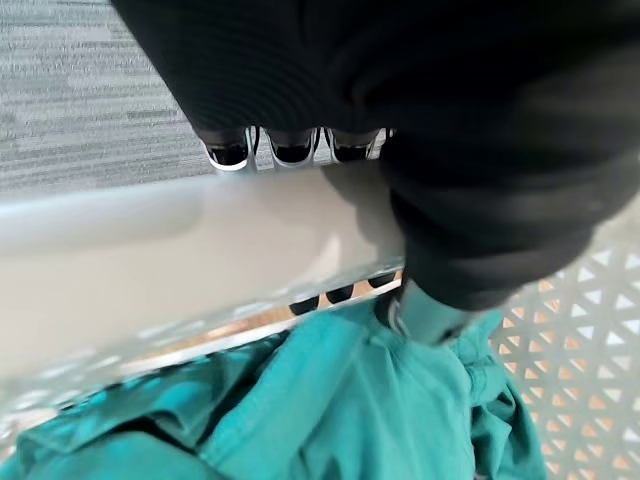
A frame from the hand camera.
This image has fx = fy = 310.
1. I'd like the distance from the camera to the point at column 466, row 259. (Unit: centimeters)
The point at column 466, row 259 sits about 6.6 centimeters away.
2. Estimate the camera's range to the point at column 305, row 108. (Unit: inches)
The camera is 2.9 inches from the point at column 305, row 108.
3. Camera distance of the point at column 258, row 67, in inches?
About 2.4 inches from the camera.
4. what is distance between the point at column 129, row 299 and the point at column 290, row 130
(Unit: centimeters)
Estimated: 5.6 centimeters.
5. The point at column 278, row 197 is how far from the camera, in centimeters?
8.3 centimeters.
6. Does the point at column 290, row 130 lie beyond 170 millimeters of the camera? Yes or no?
no
